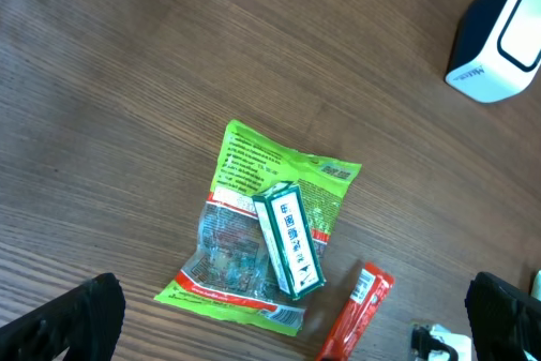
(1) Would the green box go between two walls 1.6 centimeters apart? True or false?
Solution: False.
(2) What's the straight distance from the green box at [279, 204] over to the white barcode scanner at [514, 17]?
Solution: Approximately 32.7 centimeters.
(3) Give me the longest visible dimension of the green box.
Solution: I'd say 9.6 centimeters.
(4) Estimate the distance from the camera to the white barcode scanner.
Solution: That's 37.2 centimeters.
